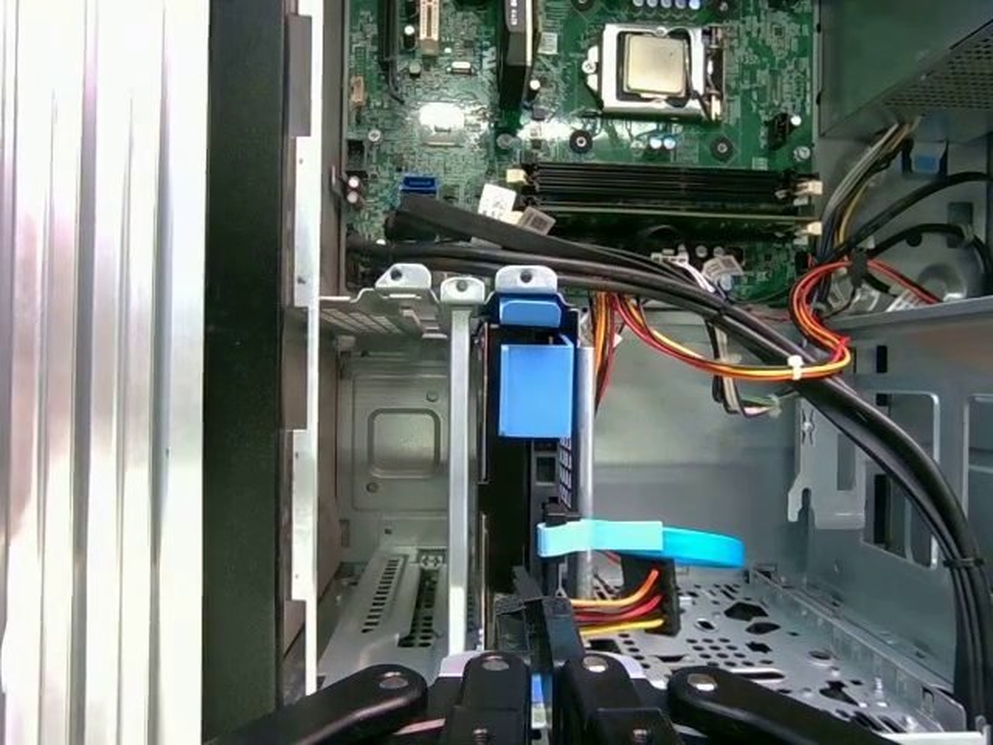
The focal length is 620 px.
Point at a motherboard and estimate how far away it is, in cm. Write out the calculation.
Position in the image: (649, 123)
Endpoints: (346, 149), (812, 149)
Size in pixels = 812 - 346 = 466 px
Real size ≈ 24.1 cm
Distance = focal length × real size / size in pixels = 620 × 24.1 / 466 = 32.1 cm
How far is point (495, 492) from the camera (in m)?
0.176
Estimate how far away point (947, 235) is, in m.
0.337
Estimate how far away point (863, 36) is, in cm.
29.7
